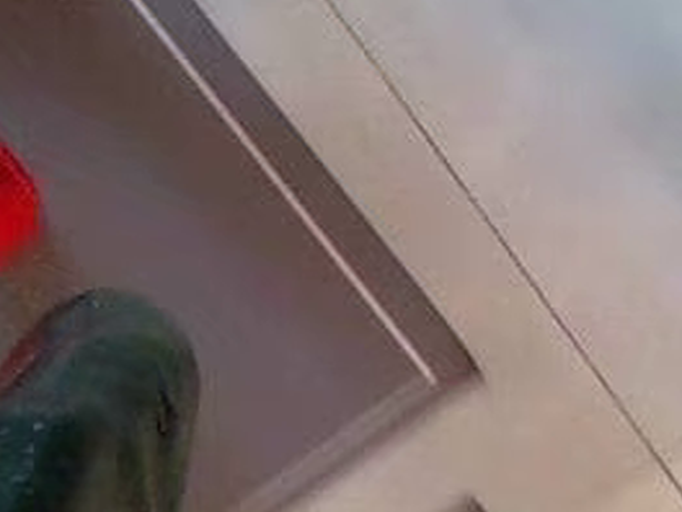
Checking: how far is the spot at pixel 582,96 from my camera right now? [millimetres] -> 590 millimetres
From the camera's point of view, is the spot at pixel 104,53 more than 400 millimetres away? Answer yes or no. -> yes
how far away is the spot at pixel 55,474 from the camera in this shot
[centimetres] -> 7 centimetres
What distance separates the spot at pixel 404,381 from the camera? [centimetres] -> 65 centimetres
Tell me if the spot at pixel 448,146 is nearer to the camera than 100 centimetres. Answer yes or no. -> yes
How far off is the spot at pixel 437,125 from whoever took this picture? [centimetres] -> 61 centimetres
